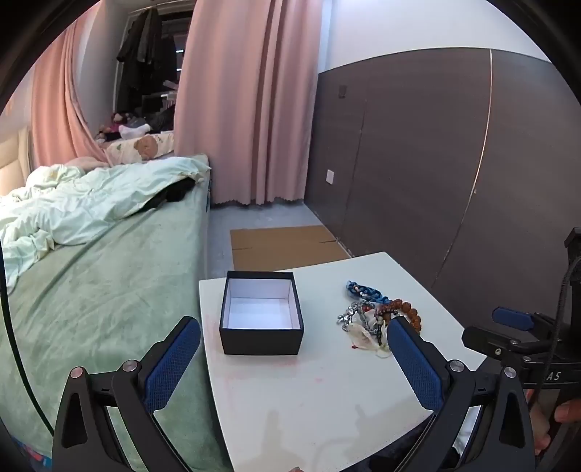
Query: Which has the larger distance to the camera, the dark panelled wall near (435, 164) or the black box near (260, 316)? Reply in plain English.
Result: It would be the dark panelled wall.
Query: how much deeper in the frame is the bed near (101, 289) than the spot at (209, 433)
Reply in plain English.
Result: I'd say 136 mm.
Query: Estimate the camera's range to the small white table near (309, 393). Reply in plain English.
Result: Maybe 241 mm.
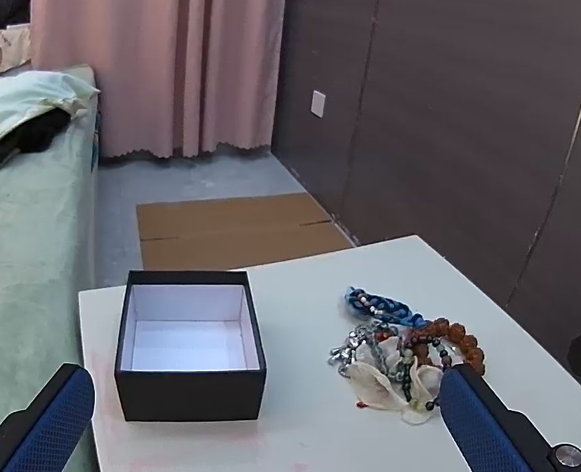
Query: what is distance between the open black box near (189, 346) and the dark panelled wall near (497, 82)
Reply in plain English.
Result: ~808 mm
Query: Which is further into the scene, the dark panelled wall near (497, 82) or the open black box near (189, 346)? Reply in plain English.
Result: The dark panelled wall is more distant.
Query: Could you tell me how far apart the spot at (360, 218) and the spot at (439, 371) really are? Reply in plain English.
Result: Around 1028 mm.
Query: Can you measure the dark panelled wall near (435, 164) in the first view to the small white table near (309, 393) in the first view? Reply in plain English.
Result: Roughly 845 mm.
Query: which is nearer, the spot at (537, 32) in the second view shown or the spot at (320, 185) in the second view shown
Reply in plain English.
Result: The spot at (537, 32) in the second view shown is closer.
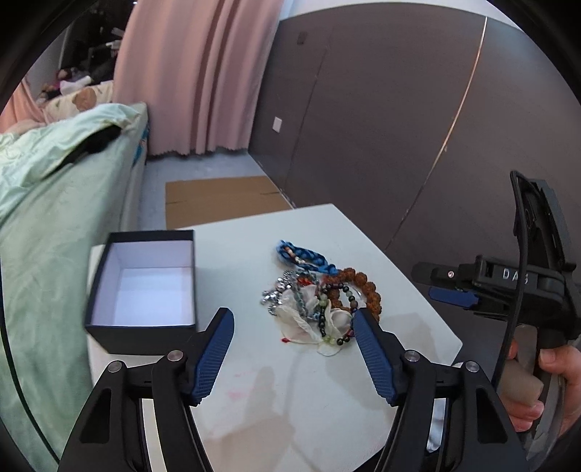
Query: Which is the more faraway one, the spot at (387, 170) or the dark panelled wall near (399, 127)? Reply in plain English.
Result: The spot at (387, 170) sits farther back.
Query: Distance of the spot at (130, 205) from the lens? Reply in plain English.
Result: The spot at (130, 205) sits about 598 mm away.
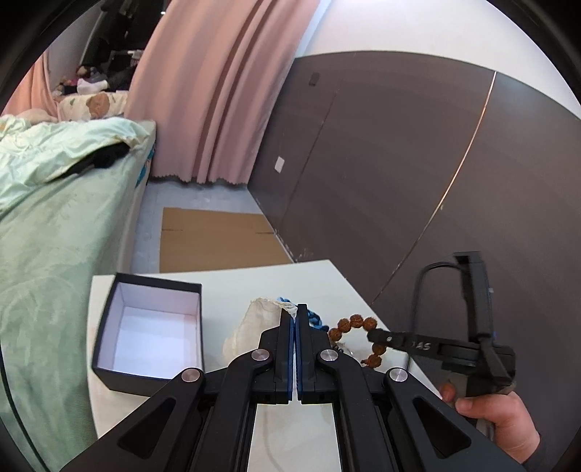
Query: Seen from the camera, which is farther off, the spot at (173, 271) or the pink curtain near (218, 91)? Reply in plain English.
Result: I'd go with the pink curtain near (218, 91).
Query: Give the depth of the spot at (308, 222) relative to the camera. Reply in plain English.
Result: About 1115 mm from the camera.
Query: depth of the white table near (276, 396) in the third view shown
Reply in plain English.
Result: About 176 mm from the camera.
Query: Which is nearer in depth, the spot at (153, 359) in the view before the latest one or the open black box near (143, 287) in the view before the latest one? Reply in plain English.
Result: The spot at (153, 359) in the view before the latest one, I think.
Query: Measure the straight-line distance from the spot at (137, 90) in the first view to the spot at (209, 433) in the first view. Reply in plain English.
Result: Looks like 2441 mm.
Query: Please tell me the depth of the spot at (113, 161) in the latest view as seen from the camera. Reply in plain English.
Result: It's roughly 491 mm from the lens.
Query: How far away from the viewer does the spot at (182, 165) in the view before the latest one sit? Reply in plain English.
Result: I'd estimate 1328 mm.
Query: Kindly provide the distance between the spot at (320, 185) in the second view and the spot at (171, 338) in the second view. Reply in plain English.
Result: approx 1266 mm
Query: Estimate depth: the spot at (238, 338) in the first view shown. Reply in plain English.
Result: 256 mm or so.
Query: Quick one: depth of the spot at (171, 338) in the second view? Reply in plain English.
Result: Looks like 351 mm.
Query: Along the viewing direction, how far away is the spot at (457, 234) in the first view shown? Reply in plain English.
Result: Depth: 626 mm.
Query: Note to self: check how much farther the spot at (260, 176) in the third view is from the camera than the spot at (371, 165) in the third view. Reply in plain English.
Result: It's 694 mm deeper.
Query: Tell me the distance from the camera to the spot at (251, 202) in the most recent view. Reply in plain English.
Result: About 1613 mm from the camera.
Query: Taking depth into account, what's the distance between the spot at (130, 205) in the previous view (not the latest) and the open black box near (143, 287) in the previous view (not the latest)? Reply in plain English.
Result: Approximately 569 mm.
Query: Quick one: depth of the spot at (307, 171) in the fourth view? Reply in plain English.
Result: About 1120 mm from the camera.
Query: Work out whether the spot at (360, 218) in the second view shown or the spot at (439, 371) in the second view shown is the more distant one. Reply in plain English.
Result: That's the spot at (360, 218) in the second view shown.
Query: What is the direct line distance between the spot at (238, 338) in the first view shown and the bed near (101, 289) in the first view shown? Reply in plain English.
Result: It's about 318 mm.
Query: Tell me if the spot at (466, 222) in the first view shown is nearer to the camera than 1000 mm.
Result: yes
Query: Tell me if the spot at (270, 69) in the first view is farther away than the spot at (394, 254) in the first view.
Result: yes
